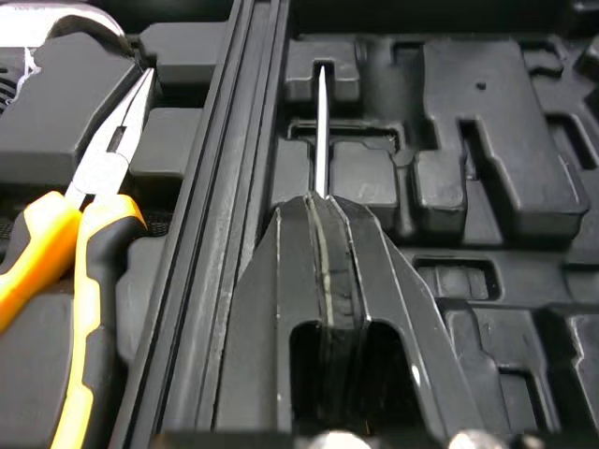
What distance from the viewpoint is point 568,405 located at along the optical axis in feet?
0.269

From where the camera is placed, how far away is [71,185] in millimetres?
111

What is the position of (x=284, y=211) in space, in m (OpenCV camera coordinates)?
(-0.003, -0.003, 0.080)

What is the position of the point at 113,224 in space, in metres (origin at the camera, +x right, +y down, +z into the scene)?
(-0.050, 0.000, 0.098)

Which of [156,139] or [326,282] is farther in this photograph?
[156,139]

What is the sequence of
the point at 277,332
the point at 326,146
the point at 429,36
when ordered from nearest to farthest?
the point at 277,332 → the point at 326,146 → the point at 429,36

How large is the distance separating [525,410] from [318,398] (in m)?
0.059

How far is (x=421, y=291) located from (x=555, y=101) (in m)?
0.120

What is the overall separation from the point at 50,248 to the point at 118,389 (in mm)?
44

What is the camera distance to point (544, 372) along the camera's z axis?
0.291 feet

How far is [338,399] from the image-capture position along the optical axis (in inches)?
2.44

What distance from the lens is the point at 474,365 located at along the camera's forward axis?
85 mm

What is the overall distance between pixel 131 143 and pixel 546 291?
13.2 centimetres

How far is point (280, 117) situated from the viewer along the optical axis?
123mm

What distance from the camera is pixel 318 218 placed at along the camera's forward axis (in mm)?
75

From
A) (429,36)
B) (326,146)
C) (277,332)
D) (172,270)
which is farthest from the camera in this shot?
(429,36)

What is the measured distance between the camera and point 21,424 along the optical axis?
0.076 metres

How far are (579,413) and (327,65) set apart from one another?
0.412 ft

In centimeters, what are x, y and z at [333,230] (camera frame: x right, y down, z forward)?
(0.7, 0.1, 7.1)

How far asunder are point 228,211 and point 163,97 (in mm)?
68

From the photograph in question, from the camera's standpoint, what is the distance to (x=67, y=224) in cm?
10.2

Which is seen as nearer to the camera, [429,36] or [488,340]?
[488,340]
